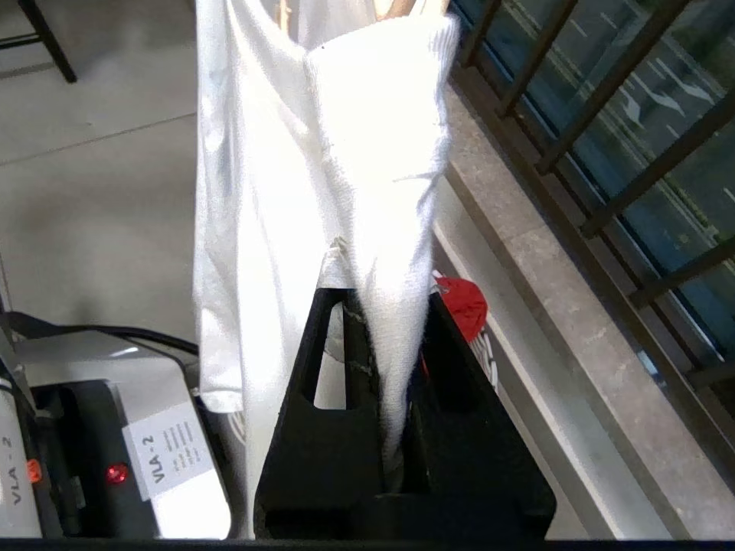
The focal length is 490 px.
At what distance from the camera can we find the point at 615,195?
2.568ft

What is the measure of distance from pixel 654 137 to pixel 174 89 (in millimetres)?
1084

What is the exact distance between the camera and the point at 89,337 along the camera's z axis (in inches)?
26.24

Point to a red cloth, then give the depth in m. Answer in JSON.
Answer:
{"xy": [462, 302], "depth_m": 0.640}

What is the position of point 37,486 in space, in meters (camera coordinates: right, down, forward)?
(-0.304, 0.194, 0.434)

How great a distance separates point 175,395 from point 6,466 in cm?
24.3

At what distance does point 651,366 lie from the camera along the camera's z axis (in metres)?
0.74

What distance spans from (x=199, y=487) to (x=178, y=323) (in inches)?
17.11

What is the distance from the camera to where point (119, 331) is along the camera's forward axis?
2.887 feet

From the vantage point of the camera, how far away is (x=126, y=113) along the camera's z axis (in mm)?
1198

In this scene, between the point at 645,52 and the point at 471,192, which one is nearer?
the point at 645,52

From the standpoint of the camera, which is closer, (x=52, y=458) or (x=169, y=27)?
(x=52, y=458)

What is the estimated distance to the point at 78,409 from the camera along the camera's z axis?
24.02 inches

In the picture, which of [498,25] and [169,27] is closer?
[498,25]

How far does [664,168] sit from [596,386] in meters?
0.31

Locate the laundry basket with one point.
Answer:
(486, 354)

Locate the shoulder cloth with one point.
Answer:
(375, 229)

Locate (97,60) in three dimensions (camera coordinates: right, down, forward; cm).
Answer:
(-71.3, -56.7, 126.0)

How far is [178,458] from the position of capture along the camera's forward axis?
0.60m

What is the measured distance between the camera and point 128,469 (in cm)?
58.4
